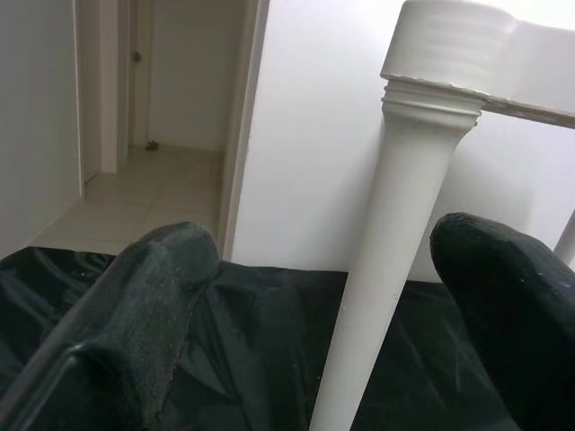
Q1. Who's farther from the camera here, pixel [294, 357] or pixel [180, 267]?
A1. Pixel [294, 357].

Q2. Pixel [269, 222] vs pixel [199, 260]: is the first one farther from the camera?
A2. Yes.

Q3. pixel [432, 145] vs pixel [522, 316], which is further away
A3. Pixel [432, 145].

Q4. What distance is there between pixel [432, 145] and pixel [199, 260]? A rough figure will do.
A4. 6 inches.

